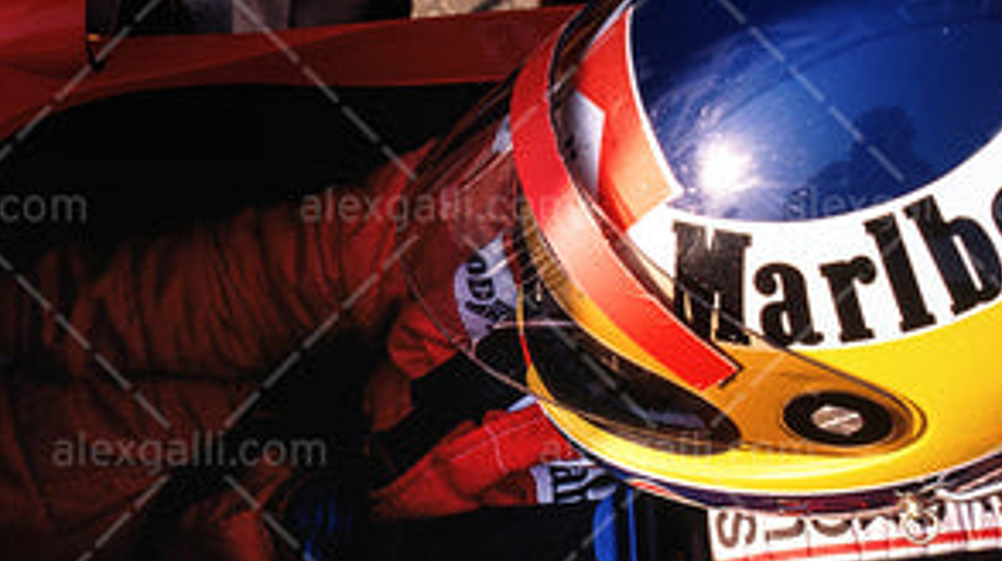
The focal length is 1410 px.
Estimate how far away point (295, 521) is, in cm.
80.6
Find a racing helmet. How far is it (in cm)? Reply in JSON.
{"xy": [839, 193], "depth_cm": 54.5}
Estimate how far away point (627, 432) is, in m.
0.647
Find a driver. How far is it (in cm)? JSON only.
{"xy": [613, 354], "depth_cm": 61.6}
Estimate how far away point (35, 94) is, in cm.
73.7
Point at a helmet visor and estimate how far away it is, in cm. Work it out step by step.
Location: (586, 350)
Edges: (408, 203), (880, 449)
Apparent size = √((880 - 408)² + (449 - 203)²) = 532 px
Actual size ≈ 24.4 cm
Depth = focal length × actual size / apparent size = 1410 × 24.4 / 532 = 64.7 cm
